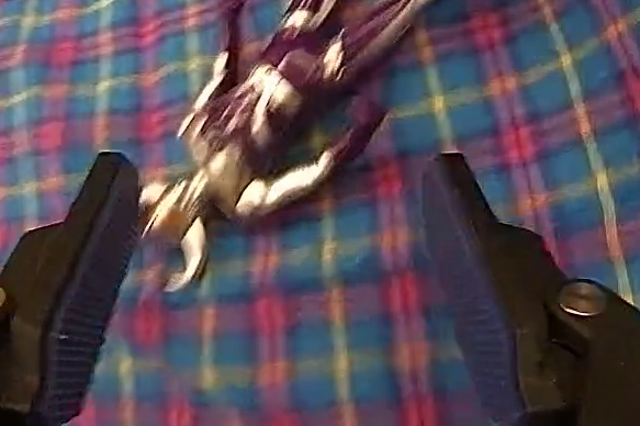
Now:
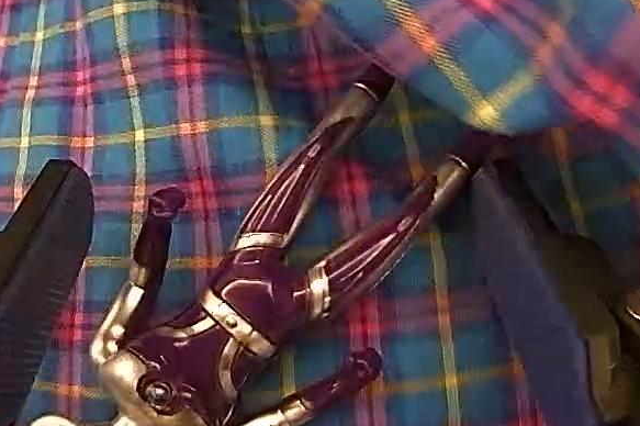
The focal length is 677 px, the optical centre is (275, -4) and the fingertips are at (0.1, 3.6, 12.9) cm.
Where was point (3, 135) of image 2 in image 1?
[91, 2]
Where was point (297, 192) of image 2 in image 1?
out of view
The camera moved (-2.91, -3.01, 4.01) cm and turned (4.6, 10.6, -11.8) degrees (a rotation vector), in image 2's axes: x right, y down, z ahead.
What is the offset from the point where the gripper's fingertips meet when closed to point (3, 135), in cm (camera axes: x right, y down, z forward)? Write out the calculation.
Match in image 1: (91, 2)
Lens distortion: too large to triangulate
Depth by eye ≈ 14.6 cm
Right of the camera ≈ -6.3 cm
Down from the camera ≈ 3.2 cm
Offset = (right, down, depth) - fingertips = (-6.3, 3.2, 14.6) - (0.1, 3.6, 12.9) = (-6.4, -0.4, 1.7) cm
Between the fingers? no
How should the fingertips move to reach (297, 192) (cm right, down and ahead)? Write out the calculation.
Match in image 1: out of view, so can't triangulate
Depth by eye ≈ 12.0 cm
Right of the camera = (x - centre x) * depth / focal length = (297 - 275) * 12.0 / 677 = 0.4 cm
Down from the camera = (y - centre y) * depth / focal length = (192 - (-4)) * 12.0 / 677 = 3.5 cm
Offset = (right, down, depth) - fingertips = (0.4, 3.5, 12.0) - (0.1, 3.6, 12.9) = (0.3, -0.1, -0.9) cm
Between the fingers? yes
